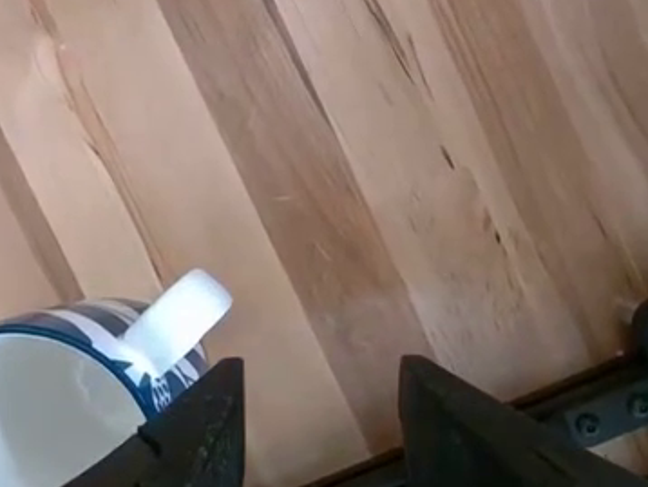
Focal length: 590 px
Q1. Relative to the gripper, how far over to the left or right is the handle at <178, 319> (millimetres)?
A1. About 38 mm left.

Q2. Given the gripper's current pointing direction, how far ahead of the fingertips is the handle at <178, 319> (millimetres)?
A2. Still 59 mm.

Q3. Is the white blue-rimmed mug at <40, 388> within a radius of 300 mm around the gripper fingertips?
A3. Yes.

